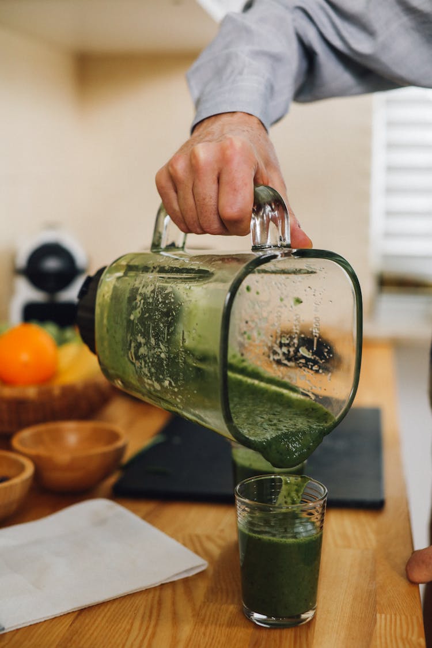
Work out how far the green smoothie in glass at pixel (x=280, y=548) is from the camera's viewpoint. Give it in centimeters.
85.0 centimeters
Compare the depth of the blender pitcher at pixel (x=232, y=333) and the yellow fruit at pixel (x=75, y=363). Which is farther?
The yellow fruit
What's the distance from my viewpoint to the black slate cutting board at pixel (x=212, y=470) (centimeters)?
114.3 centimeters
